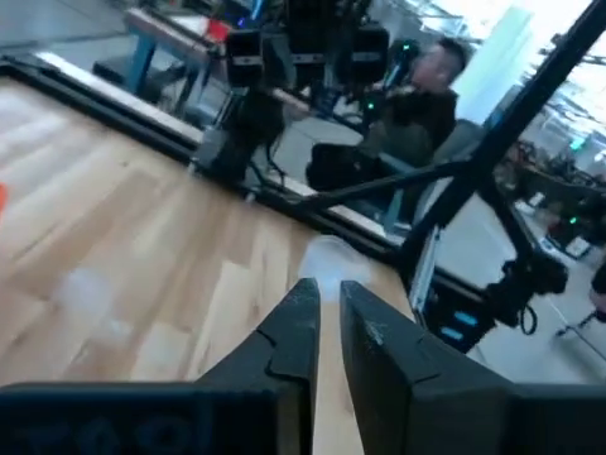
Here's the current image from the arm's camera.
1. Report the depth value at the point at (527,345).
The point at (527,345) sits about 275.0 centimetres away.
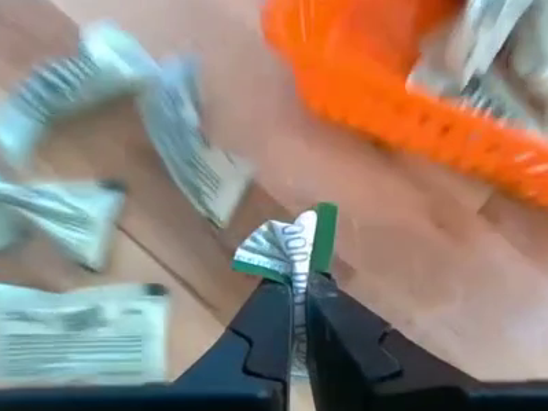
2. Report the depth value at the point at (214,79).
The point at (214,79) sits about 16.3 centimetres away.
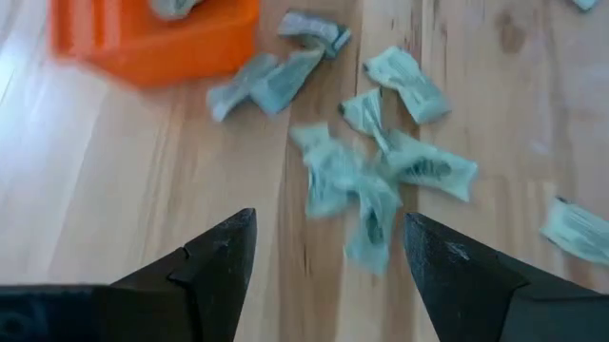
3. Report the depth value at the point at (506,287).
The point at (506,287) sits about 6.0 centimetres away.
